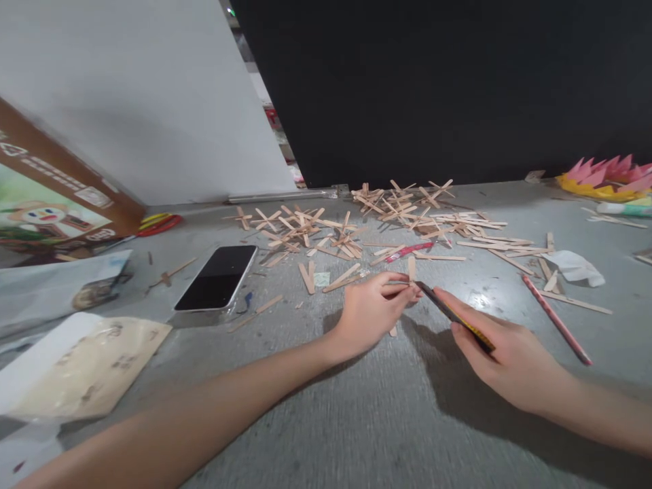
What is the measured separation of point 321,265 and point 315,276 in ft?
0.110

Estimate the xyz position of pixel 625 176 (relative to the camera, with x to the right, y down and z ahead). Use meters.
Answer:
(0.782, -0.239, 0.411)

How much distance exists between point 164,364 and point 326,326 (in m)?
0.220

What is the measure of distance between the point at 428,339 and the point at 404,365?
0.053 metres

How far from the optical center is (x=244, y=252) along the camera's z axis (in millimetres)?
437

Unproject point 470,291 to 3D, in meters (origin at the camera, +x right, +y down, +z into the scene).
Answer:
(0.236, 0.103, 0.309)

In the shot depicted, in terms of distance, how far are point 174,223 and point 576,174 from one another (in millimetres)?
1054

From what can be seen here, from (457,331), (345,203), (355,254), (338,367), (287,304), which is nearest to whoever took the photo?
(457,331)

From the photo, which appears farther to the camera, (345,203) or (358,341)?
(345,203)

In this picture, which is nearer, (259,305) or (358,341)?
(358,341)

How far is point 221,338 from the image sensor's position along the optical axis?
0.352 m

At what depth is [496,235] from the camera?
1.265 feet

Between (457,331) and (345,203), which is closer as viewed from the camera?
(457,331)

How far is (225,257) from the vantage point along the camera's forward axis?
1.425ft

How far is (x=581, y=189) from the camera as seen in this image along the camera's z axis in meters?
0.422

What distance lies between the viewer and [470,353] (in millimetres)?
196

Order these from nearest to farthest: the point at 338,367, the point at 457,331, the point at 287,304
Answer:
the point at 457,331 < the point at 338,367 < the point at 287,304

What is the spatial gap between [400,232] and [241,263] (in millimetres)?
323

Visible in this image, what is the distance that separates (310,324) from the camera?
1.089 ft

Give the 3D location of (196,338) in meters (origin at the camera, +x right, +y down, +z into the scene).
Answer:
(-0.186, 0.185, 0.364)

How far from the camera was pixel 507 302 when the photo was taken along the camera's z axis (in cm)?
28.0

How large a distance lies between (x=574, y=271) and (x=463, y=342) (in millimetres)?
286

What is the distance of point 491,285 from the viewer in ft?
1.007
